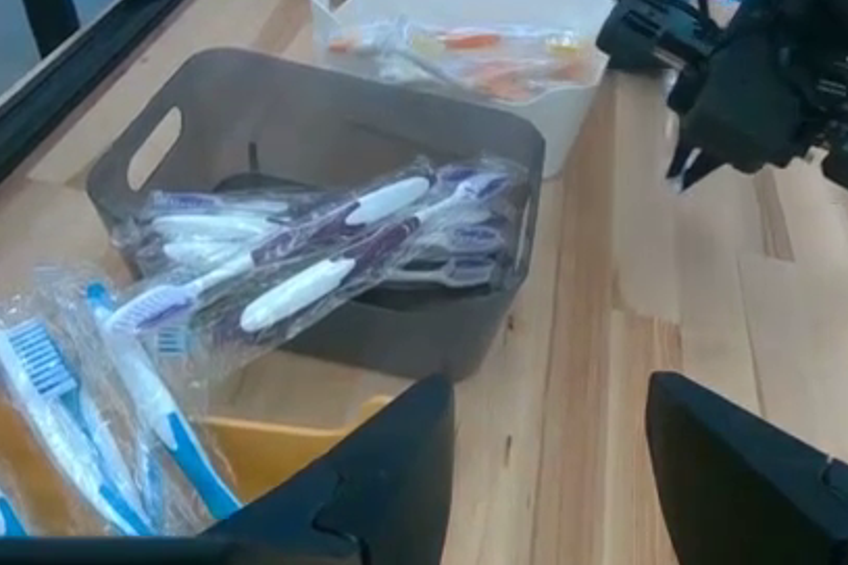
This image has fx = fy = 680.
### Is the yellow bin at [5, 436] located at the right of the gripper, in this picture?
No

### What would it take, sideways and vertically, for the arm to point at the grey bin at [351, 132] (centimeters)? Use a full sentence.
The horizontal and vertical correction to target the grey bin at [351, 132] is 9.8 cm left and 0.4 cm up.

### Moving forward 74 cm along where it's aimed, does the hand stay short of the grey bin at [351, 132]?
No

